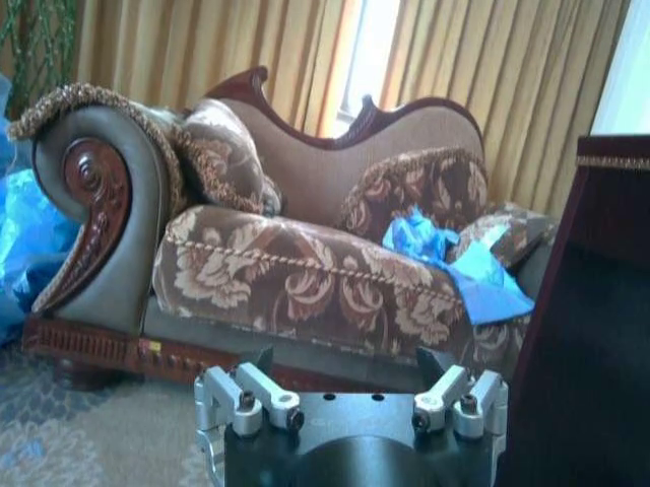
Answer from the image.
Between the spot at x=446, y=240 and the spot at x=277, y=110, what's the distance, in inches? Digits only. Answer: 53.8
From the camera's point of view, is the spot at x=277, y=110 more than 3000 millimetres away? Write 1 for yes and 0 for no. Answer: 0
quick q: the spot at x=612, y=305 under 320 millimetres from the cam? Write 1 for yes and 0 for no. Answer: 0
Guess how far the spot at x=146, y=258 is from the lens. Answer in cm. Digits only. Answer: 86.8
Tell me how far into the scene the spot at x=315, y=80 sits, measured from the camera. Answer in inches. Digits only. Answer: 90.2
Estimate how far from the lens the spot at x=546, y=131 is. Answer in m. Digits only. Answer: 2.779
